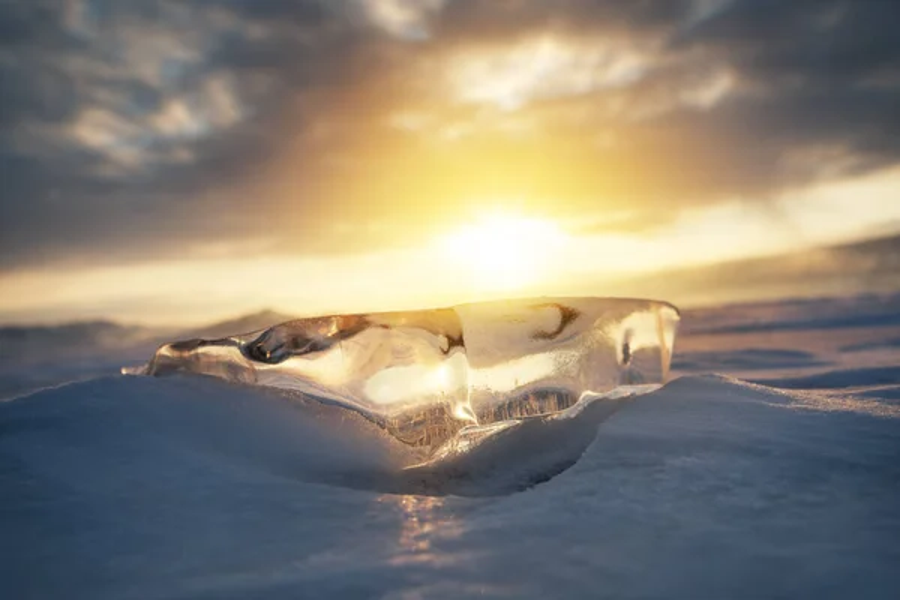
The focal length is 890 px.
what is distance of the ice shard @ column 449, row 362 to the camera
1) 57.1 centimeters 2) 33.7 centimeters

1

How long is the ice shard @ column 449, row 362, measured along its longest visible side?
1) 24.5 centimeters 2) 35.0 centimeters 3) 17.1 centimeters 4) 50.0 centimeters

2

